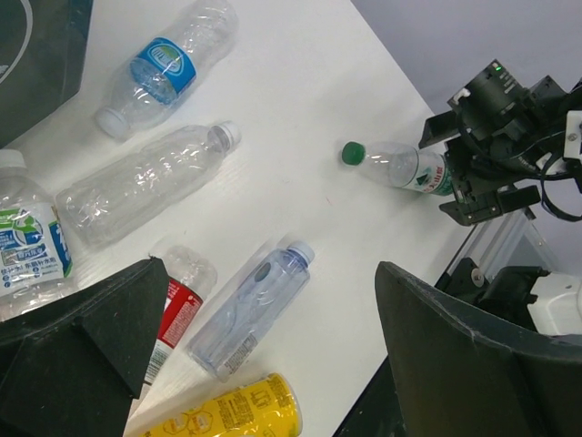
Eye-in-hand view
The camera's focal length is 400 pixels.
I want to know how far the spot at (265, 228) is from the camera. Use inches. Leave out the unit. 19.8
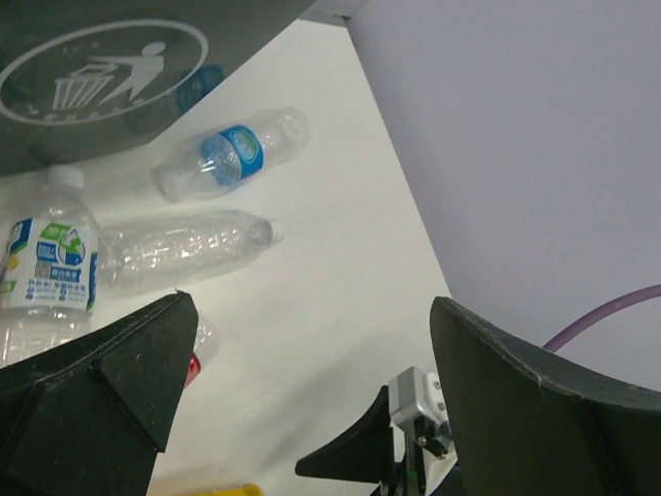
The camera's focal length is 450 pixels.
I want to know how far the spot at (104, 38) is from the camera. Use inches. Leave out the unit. 9.0
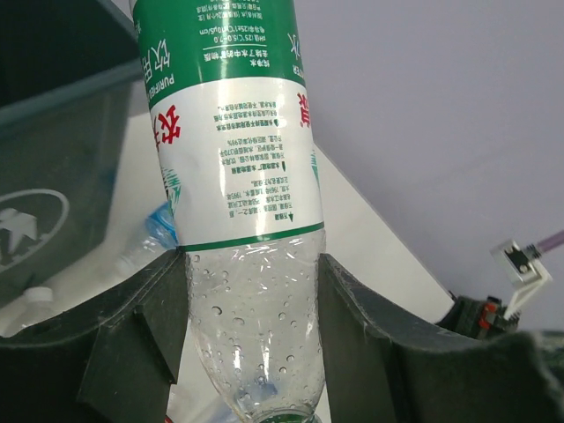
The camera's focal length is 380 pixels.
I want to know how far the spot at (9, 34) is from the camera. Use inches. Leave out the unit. 16.6
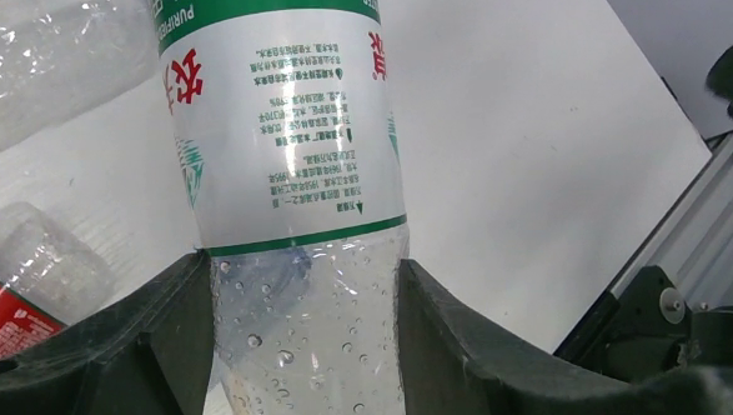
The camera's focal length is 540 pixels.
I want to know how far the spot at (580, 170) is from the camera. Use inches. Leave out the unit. 18.8
